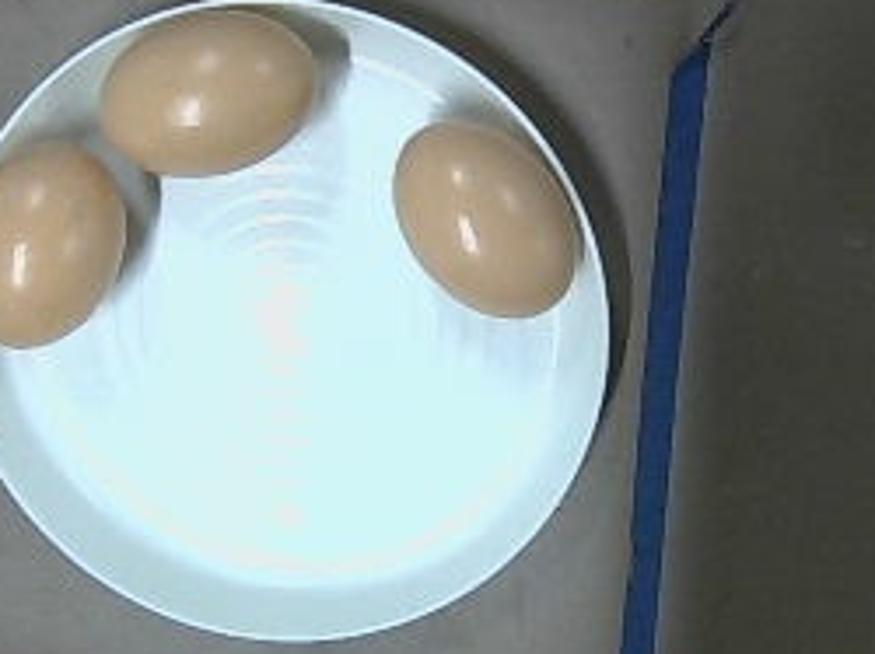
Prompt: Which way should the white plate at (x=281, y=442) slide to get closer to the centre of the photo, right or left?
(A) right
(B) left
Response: A

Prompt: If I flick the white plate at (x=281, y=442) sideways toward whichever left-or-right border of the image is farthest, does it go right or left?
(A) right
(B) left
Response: A

